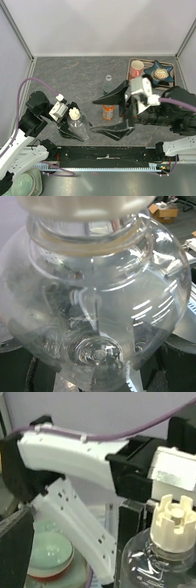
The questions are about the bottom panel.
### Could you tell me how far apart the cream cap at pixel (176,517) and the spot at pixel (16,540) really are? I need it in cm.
My estimate is 12.3 centimeters.

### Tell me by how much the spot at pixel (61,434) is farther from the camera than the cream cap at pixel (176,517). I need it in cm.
26.0 centimeters farther.

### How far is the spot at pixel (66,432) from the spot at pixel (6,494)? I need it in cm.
55.4 centimeters

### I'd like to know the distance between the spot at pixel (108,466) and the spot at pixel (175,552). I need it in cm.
They're about 20.4 centimeters apart.

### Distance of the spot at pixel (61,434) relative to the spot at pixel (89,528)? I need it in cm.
Estimated: 18.0 centimeters.

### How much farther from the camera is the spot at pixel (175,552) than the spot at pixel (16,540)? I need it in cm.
The gap is 9.6 centimeters.

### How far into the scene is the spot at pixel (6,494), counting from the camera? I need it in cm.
The spot at pixel (6,494) sits about 98.0 centimeters away.

